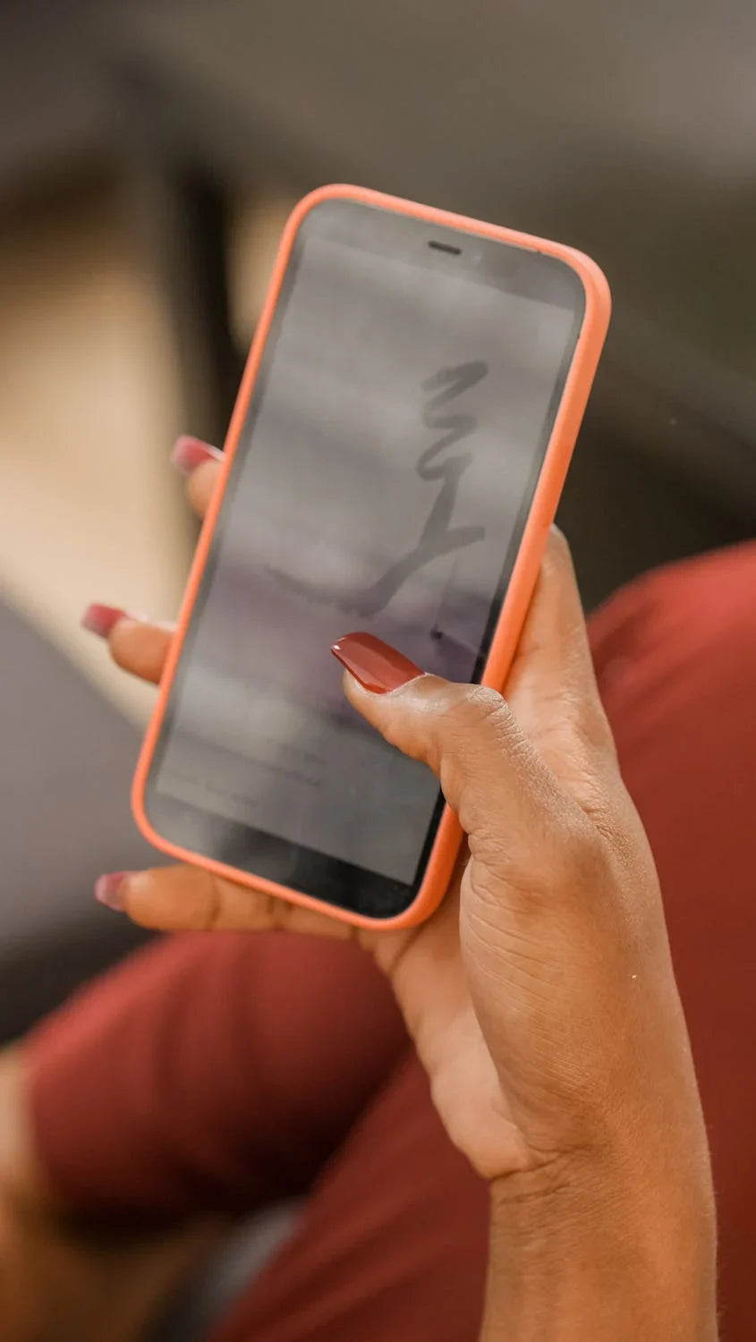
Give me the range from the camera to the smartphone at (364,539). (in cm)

35.7

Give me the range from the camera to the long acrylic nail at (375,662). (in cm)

33.3

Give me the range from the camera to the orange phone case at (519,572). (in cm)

34.0

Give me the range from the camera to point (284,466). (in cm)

36.4

